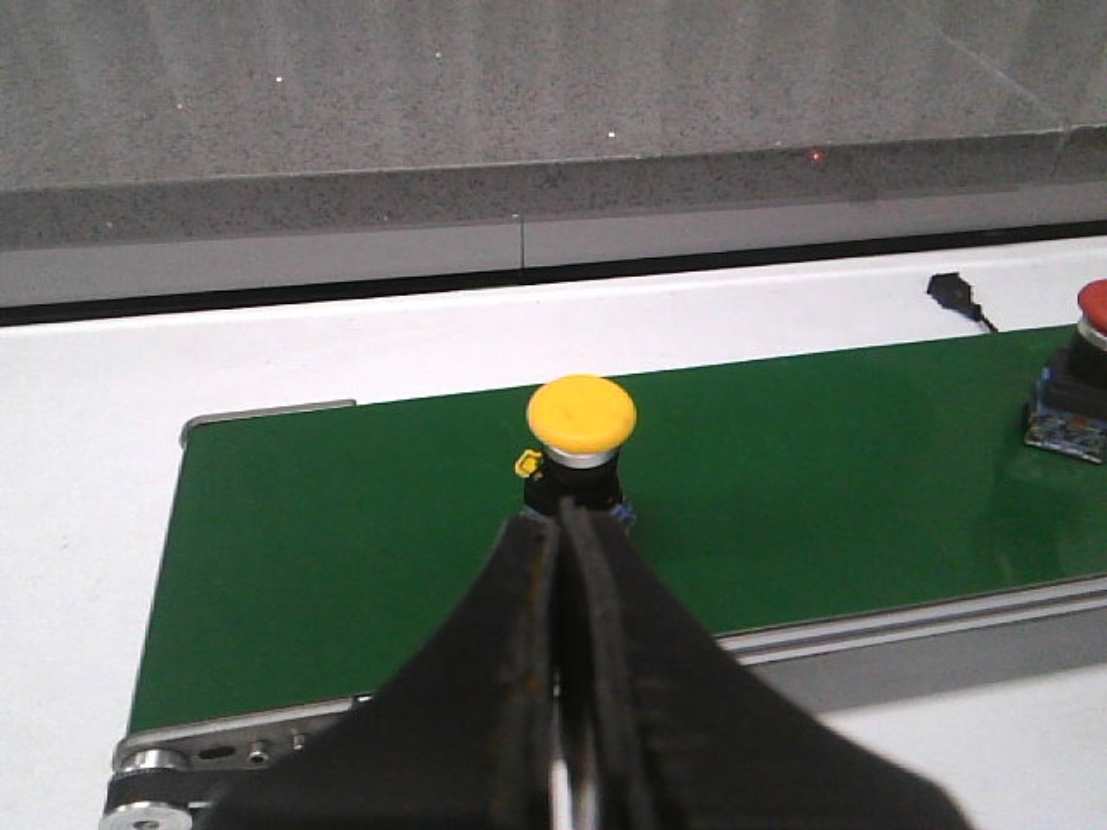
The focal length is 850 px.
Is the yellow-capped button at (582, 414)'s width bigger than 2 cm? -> Yes.
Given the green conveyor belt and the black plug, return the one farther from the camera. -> black plug
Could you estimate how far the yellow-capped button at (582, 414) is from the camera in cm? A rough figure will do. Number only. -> 30
